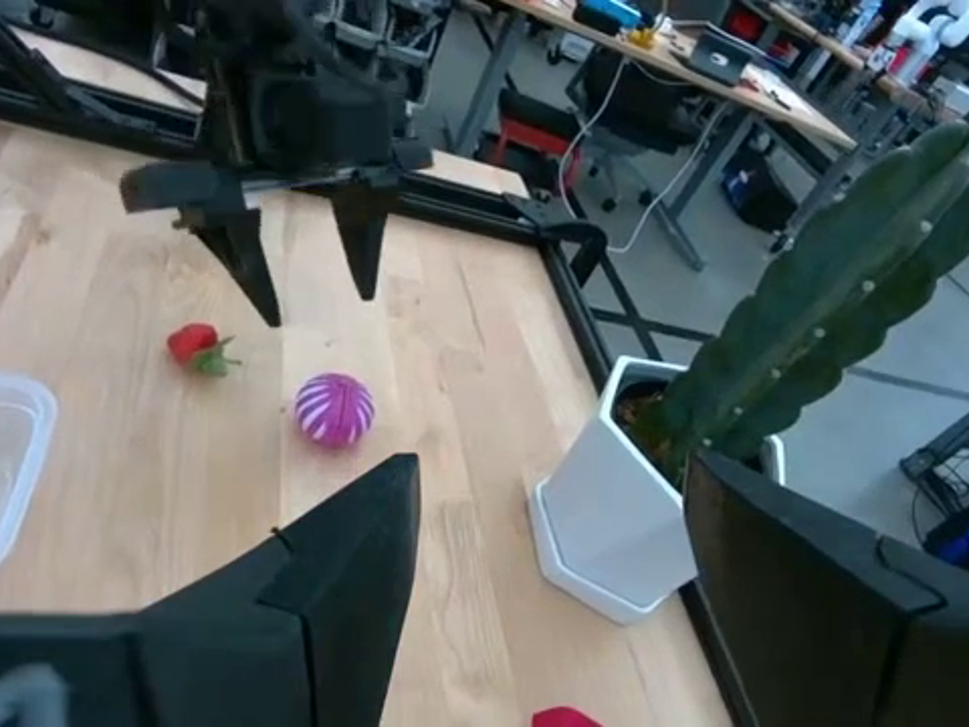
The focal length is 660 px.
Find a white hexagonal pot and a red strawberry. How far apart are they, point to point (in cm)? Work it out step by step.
White hexagonal pot: at (612, 542), depth ≈ 41.1 cm
Red strawberry: at (194, 344), depth ≈ 45.5 cm
Gap across the image ≈ 31.0 cm
Depth gap = 45.5 - 41.1 = 4.4 cm
Straight-line distance = sqrt(gap across the image^2 + depth gap^2) = sqrt(31.0^2 + 4.4^2) = 31.3 cm
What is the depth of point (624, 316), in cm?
264.1
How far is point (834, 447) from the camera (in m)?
2.514
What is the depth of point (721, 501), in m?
0.089
